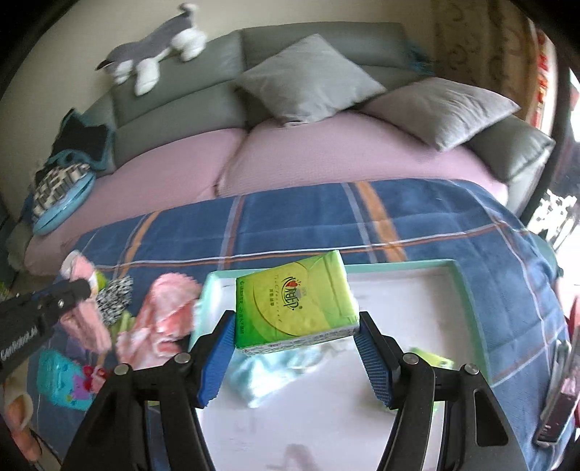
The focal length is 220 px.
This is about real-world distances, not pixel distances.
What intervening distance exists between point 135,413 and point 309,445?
0.169m

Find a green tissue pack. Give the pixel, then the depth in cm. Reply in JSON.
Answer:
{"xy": [293, 300], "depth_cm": 10.8}

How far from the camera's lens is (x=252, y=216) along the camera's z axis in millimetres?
344

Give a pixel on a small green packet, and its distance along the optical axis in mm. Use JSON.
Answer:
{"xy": [431, 356], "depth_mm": 158}

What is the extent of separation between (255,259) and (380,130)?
0.501 metres

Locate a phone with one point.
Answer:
(558, 398)

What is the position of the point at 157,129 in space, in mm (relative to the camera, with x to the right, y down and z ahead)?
(-610, -563, 742)

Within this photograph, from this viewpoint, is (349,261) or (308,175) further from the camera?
(308,175)

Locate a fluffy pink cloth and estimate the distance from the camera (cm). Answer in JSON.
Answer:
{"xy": [163, 311], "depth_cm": 21.5}

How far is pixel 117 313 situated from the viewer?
0.238m

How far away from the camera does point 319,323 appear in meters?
0.098

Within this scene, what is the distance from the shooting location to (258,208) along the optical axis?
0.357m

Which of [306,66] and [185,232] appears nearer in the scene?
[185,232]

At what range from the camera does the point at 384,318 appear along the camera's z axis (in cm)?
21.3

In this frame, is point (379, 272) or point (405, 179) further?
point (405, 179)

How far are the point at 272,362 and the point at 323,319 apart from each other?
0.381 feet

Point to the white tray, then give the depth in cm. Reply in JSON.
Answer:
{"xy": [409, 308], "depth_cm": 21.4}

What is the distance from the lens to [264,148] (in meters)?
0.523

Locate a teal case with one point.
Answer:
(63, 377)

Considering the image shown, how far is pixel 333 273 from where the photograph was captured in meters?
0.111

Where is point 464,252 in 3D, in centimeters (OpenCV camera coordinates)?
(23.4, -0.5, 24.0)

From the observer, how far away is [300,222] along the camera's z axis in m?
0.322

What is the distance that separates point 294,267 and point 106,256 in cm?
45.3
